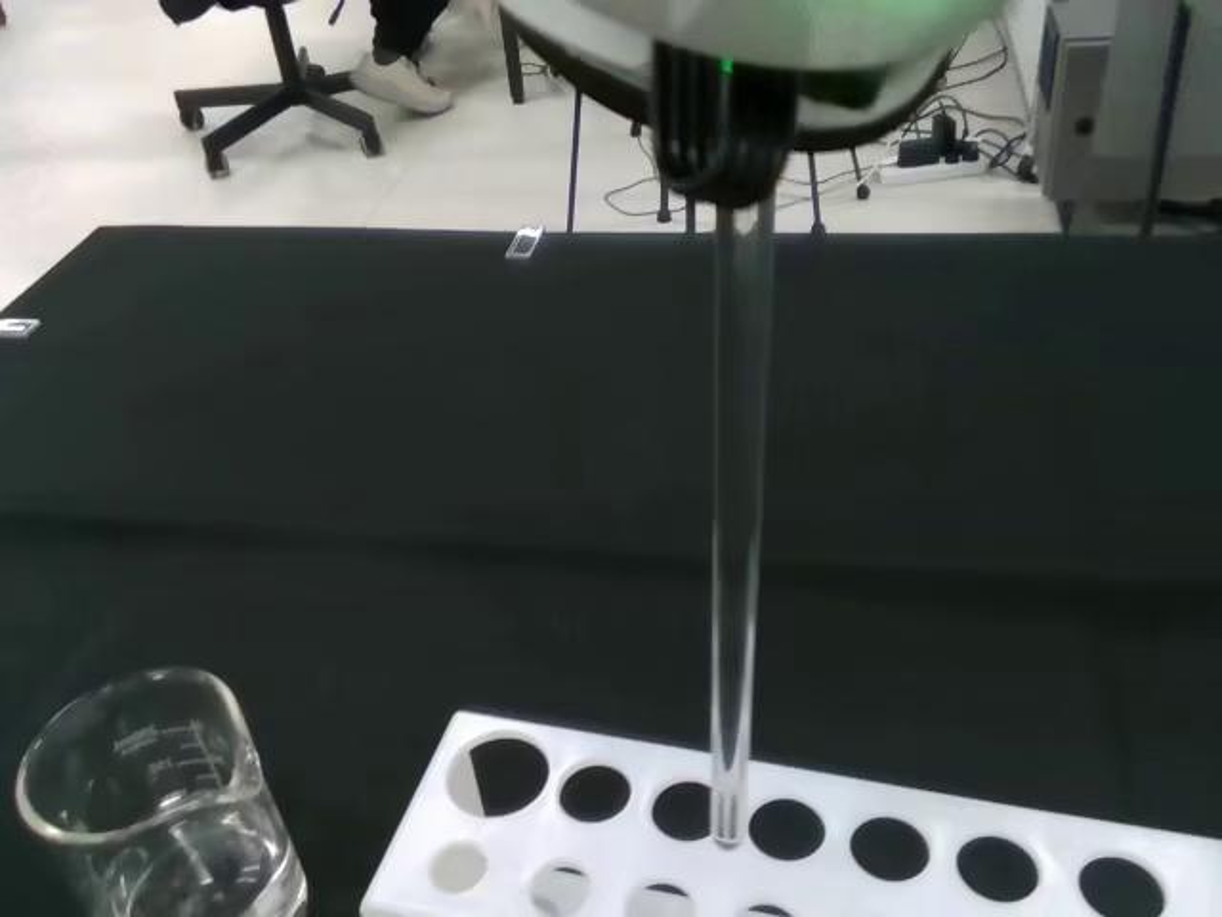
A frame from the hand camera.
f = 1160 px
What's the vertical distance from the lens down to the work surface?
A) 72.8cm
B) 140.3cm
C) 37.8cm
C
